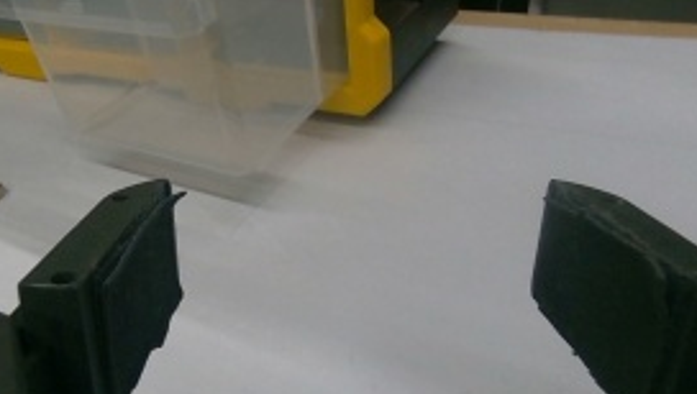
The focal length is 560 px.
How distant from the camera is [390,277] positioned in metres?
0.214

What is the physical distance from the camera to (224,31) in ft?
0.661

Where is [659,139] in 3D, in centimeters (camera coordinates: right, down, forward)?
(15.4, -2.9, 28.6)

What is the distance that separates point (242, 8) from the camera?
8.10 inches

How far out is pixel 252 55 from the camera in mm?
220

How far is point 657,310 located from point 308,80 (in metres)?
0.207

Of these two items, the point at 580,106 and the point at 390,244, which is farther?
the point at 580,106

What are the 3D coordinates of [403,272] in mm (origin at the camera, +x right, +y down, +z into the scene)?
(21, 29, 216)

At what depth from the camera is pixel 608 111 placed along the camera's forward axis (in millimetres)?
312

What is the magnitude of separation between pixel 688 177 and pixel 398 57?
0.150 meters

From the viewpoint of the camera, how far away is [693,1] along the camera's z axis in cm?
143.5

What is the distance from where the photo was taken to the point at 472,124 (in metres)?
0.308

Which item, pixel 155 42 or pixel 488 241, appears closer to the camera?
pixel 155 42

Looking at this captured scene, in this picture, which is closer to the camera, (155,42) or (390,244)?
(155,42)

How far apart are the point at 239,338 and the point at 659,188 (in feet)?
0.633

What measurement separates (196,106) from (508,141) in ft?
0.523

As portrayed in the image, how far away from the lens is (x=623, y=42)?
1.281 ft

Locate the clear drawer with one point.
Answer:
(172, 47)
